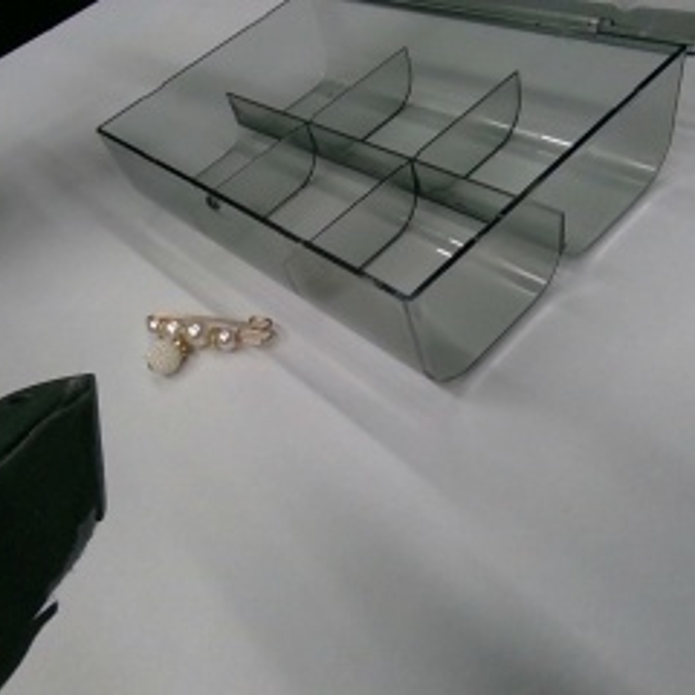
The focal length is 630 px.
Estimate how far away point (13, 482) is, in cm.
6.2
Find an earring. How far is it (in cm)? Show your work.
Location: (183, 334)
Edge pixels: (152, 346), (259, 346)
Size in the image = 259 - 152 = 107 px
True size ≈ 3.9 cm
Depth = focal length · true size / size in the image = 630 · 3.9 / 107 = 23.0 cm
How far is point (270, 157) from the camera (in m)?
0.255
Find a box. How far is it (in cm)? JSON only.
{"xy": [421, 183], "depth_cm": 22.0}
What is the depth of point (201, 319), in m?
0.231
